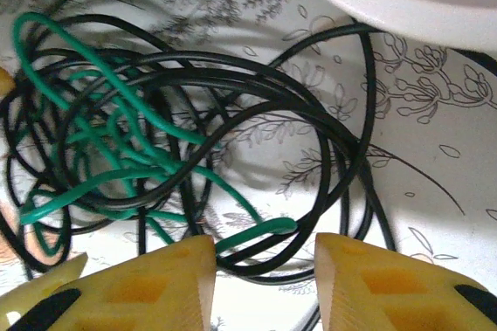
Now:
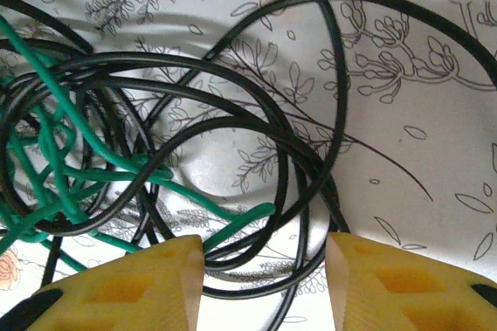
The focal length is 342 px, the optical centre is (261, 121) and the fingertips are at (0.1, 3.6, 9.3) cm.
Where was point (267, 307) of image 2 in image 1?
[304, 304]
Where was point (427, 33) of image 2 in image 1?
[463, 62]
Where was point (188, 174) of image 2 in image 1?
[236, 180]
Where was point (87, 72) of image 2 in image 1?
[150, 76]
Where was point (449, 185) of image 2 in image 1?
[481, 201]
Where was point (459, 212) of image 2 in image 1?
[490, 227]
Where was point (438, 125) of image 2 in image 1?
[472, 145]
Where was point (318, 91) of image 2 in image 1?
[360, 110]
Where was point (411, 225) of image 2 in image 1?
[444, 237]
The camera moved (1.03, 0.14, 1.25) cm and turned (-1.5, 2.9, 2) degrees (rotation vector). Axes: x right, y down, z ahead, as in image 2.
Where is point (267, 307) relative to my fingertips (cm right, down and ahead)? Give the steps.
Same point in image 1: (304, 304)
Lens distortion: small
With the camera's turn undone = (304, 304) rotated by (1.5, -2.9, -2) degrees = (292, 290)
Parallax in x = 292 - 267 = 25 px
Pixels from centre = 292 - 261 = 31 px
Depth = (focal length * move right - pixels from centre * move ahead) / parallax = (342 * 1.03 - 31 * 1.25) / 25 = (352.26 - 38.75) / 25 = 313.51 / 25 = 12.5 cm
Right of the camera = (x - centre x) * depth / focal length = (267 - 261) * 12.5 / 342 = 0.2 cm
Down from the camera = (y - centre y) * depth / focal length = (307 - 121) * 12.5 / 342 = 6.8 cm
Offset = (right, down, depth) - fingertips = (0.2, 6.8, 12.5) - (0.1, 3.6, 9.3) = (0.1, 3.2, 3.2) cm
Between the fingers? no
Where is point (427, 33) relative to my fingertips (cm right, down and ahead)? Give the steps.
Same point in image 1: (463, 62)
Lens distortion: small
With the camera's turn undone = (463, 62) rotated by (1.5, -2.9, -2) degrees = (439, 48)
Parallax in y = 48 - 33 = 15 px
Pixels from centre = 48 - 121 = -73 px
Depth = (focal length * move down - pixels from centre * move ahead) / parallax = (342 * 0.14 - (-73) * 1.25) / 15 = (47.88 - (-91.25)) / 15 = 139.13 / 15 = 9.3 cm
Right of the camera = (x - centre x) * depth / focal length = (427 - 261) * 9.3 / 342 = 4.5 cm
Down from the camera = (y - centre y) * depth / focal length = (33 - 121) * 9.3 / 342 = -2.4 cm
Offset = (right, down, depth) - fingertips = (4.5, -2.4, 9.3) - (0.1, 3.6, 9.3) = (4.4, -6.0, 0.0) cm
Between the fingers? no
